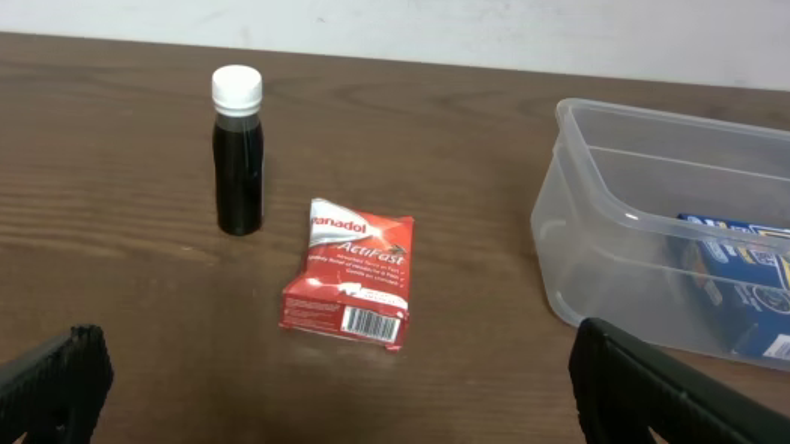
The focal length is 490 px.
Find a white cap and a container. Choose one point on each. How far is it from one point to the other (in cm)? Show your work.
White cap: pixel (237, 80), depth ~ 28.9 cm
Container: pixel (647, 166), depth ~ 33.8 cm
Gap in the image plane ~ 28.1 cm
Depth gap = 33.8 - 28.9 = 4.9 cm
Straight-line distance = sqrt(gap in the image plane**2 + depth gap**2) = sqrt(28.1**2 + 4.9**2) = 28.5 cm
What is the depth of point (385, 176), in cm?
40.9
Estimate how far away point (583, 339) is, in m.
0.091
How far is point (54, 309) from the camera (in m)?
0.276
